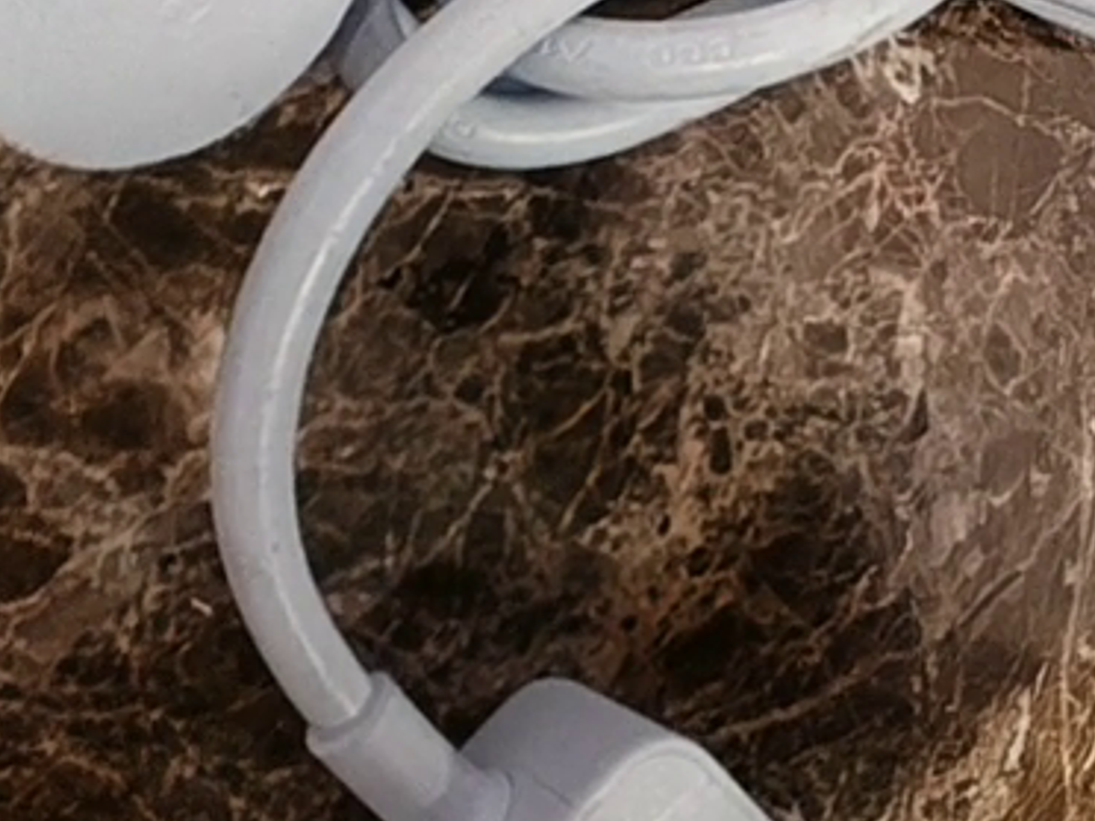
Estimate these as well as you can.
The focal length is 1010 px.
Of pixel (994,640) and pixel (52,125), pixel (52,125) is higher.
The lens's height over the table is 100 mm.
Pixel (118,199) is 0 mm above the table.
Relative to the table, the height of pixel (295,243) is 25 mm.
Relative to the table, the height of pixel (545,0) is 27 mm.
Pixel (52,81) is 28 mm above the table.
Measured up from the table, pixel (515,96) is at 17 mm.
